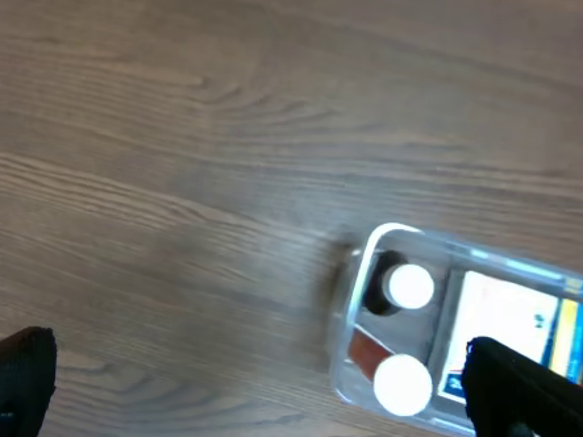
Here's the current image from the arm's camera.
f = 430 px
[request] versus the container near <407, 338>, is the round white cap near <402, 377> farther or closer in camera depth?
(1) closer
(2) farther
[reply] 1
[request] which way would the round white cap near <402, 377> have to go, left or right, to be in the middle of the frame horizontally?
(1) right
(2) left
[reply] 2
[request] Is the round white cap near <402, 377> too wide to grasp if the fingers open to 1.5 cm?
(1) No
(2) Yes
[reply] 2
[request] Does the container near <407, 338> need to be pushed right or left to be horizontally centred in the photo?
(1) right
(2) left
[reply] 2
